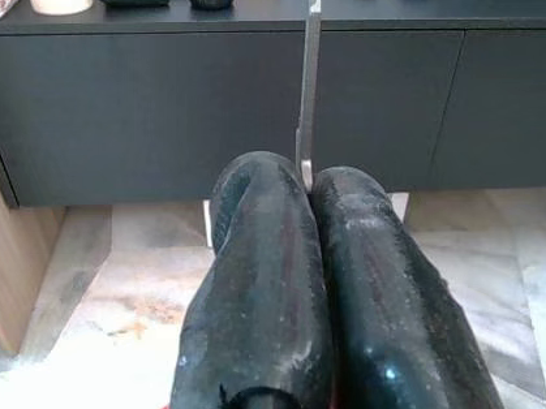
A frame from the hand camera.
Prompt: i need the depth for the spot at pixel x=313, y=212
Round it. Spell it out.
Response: eight centimetres

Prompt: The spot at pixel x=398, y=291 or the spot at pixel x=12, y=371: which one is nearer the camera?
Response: the spot at pixel x=398, y=291

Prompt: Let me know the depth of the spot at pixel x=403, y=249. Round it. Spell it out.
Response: seven centimetres

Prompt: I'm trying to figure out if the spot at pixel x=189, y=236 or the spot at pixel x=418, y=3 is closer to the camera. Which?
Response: the spot at pixel x=418, y=3

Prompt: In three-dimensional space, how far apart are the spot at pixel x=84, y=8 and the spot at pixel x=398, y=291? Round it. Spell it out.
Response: eighty-four centimetres

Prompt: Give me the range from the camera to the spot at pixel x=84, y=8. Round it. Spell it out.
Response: seventy-eight centimetres

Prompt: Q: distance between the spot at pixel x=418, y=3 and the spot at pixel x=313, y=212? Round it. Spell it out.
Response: eighty-five centimetres

